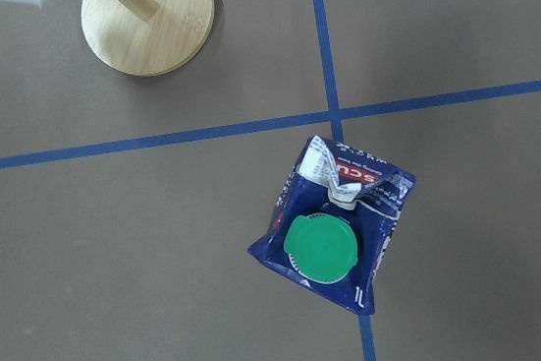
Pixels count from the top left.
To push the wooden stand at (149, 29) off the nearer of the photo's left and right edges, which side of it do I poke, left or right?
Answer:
Right.
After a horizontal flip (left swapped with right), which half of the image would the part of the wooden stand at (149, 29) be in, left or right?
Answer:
Right.
